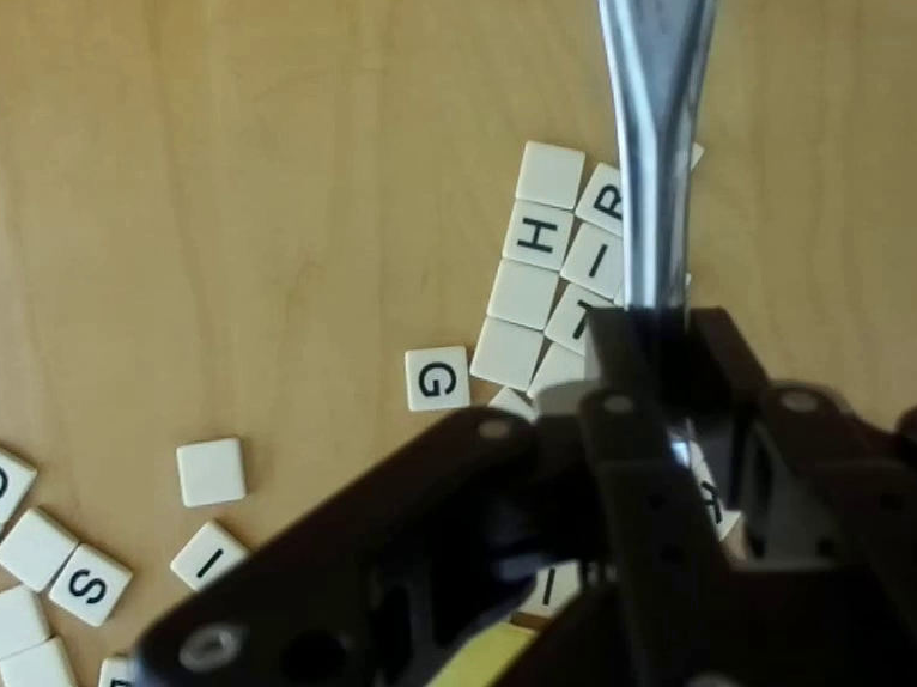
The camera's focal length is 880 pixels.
**Question:** Would the scrabble letters at column 523, row 292 go between two walls 0.9cm apart?
**Answer:** No.

**Question:** Which of the butter knife at column 661, row 5 and the scrabble letters at column 523, row 292 is the camera farther from?
**Answer:** The scrabble letters.

